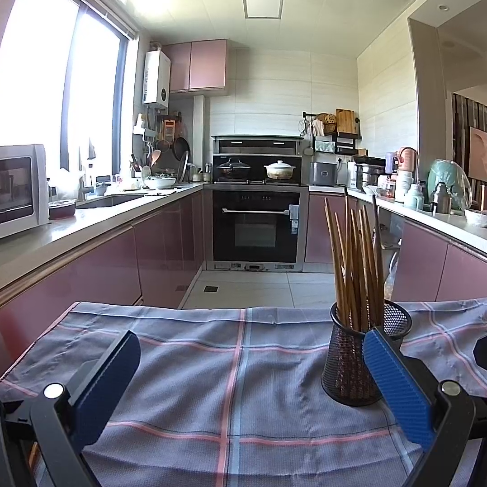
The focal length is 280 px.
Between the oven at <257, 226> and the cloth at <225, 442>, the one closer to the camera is the cloth.
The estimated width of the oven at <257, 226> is 86 centimeters.
